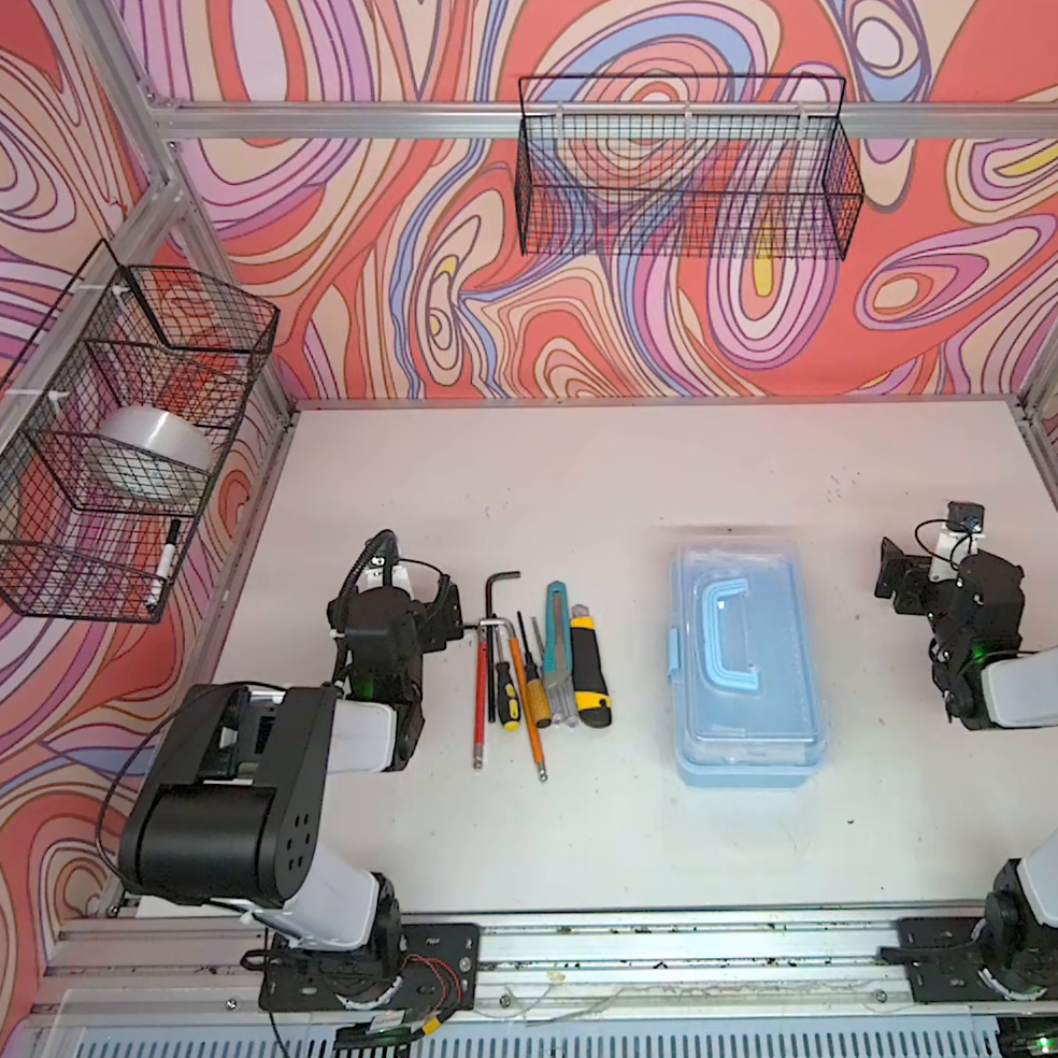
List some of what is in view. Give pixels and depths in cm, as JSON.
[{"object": "red handled hex key", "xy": [481, 665], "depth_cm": 94.0}, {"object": "orange handled hex key", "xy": [511, 637], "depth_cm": 97.1}, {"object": "teal utility knife", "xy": [558, 613], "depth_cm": 98.4}, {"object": "clear tool box lid", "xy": [743, 667], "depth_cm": 81.5}, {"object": "blue plastic tool box", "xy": [744, 677], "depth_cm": 81.1}, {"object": "black yellow screwdriver", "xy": [508, 699], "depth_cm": 90.3}]
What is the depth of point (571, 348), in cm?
121.1
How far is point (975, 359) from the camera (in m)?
1.239
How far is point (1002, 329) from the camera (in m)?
1.199
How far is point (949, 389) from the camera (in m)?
1.287
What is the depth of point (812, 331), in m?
1.193
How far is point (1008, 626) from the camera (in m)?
0.756
